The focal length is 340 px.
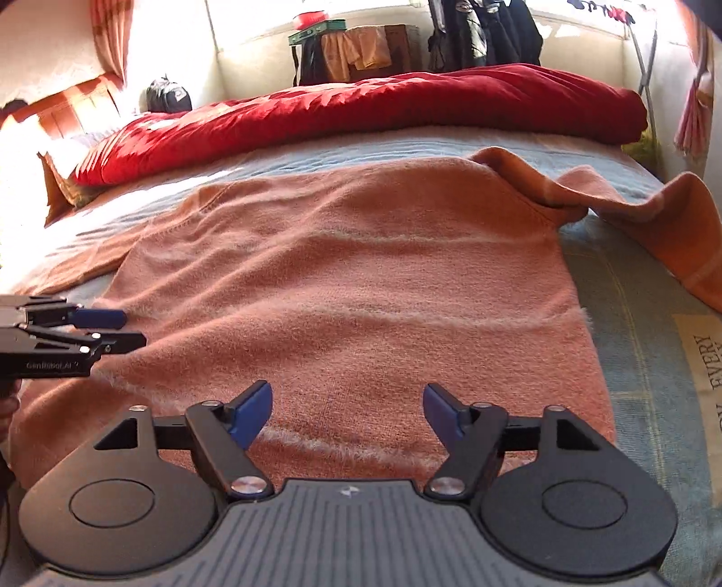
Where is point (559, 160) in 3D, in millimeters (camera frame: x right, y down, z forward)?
(354, -256, 447)

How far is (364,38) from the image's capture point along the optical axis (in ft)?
4.376

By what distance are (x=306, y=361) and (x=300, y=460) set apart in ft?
0.209

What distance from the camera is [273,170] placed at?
562 millimetres

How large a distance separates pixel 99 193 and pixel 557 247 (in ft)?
4.487

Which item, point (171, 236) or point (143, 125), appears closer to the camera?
point (171, 236)

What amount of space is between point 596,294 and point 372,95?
62.4cm

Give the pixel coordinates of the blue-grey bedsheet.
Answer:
(641, 343)

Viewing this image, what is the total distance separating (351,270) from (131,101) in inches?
76.93

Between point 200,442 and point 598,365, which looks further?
point 598,365

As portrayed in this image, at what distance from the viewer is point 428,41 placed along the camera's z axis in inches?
57.15

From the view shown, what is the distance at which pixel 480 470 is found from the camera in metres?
0.060

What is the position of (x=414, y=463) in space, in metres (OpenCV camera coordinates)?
(0.032, 0.074, 0.152)

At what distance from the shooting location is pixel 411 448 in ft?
0.517

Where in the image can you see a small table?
(319, 30)

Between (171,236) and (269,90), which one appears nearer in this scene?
(171,236)

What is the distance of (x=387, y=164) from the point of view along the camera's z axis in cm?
32.0

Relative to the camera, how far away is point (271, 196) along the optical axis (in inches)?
14.41

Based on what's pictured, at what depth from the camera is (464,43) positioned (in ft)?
3.349
